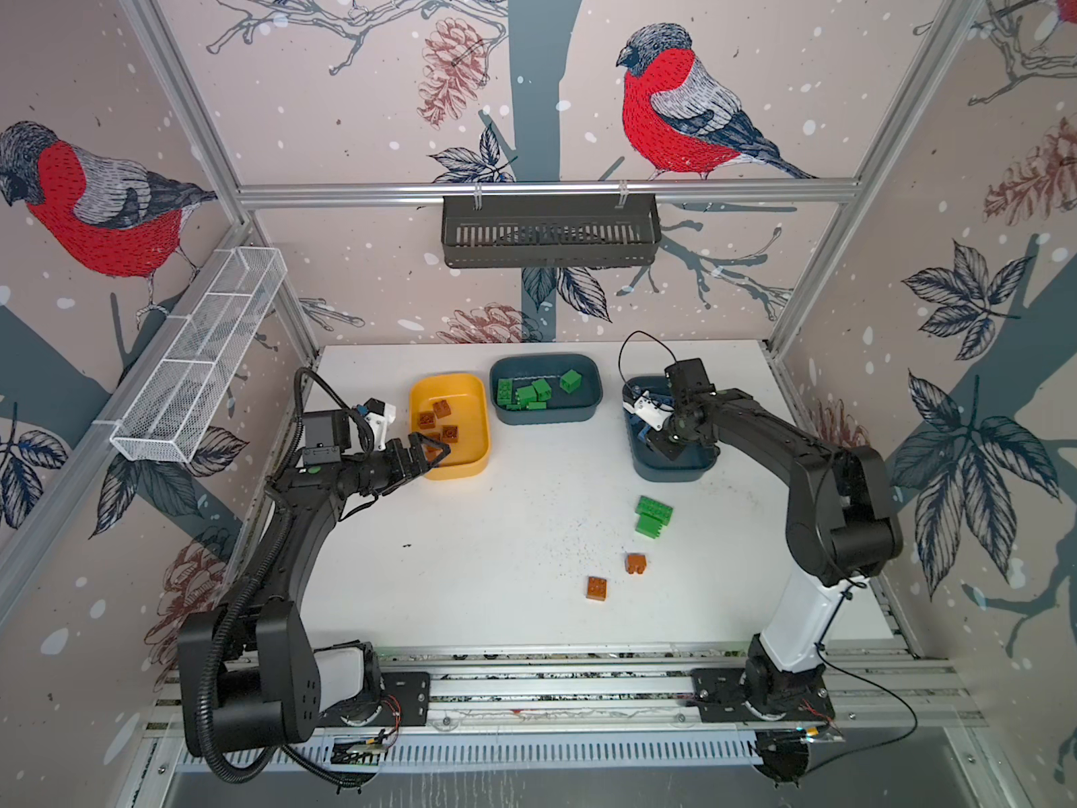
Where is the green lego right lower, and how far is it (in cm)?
(647, 526), 92.6 cm
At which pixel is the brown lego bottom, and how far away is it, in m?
(597, 588), 0.840 m
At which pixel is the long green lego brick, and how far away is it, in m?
(505, 385), 1.144 m
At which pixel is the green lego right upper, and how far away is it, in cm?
(653, 508), 94.2 cm
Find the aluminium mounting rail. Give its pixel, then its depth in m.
(569, 691), 0.761 m
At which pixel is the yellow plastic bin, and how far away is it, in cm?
(452, 409), 110.9 cm
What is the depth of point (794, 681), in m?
0.634
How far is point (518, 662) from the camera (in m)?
0.802
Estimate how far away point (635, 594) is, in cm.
85.3
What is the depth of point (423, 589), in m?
0.879
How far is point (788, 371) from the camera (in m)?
1.263
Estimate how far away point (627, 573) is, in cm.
87.2
